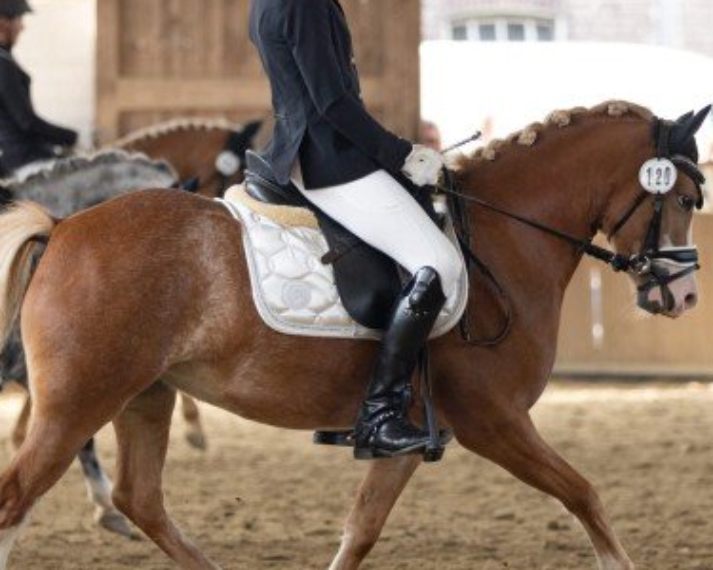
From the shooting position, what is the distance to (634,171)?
38.3 ft

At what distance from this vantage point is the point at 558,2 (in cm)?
5011

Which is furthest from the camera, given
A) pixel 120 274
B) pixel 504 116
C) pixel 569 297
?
pixel 504 116

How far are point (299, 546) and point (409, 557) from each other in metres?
0.74

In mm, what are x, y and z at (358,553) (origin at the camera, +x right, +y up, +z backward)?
(6, -814, -11215)

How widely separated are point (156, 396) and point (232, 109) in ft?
57.1

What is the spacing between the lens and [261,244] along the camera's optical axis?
10825 mm

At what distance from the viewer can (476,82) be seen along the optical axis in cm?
4618

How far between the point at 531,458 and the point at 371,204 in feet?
2.92

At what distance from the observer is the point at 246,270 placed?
10.8m

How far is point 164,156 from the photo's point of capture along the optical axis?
68.5 feet

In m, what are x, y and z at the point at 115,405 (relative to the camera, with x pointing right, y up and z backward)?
(-0.69, -0.34, -10.51)

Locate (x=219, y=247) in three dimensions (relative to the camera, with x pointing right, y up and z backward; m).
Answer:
(-0.40, 0.11, -10.78)

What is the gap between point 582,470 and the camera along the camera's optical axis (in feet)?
63.2

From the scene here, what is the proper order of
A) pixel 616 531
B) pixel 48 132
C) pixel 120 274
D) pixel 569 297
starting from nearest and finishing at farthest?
pixel 120 274 → pixel 616 531 → pixel 48 132 → pixel 569 297

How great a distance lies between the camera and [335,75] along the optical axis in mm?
10679

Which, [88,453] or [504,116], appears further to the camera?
[504,116]

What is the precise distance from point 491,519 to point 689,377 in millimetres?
13025

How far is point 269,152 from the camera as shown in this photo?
1120 centimetres

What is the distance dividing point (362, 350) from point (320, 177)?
530mm

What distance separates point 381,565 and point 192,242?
3303 mm

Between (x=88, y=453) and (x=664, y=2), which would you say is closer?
(x=88, y=453)

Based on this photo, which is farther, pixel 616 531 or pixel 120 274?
pixel 616 531
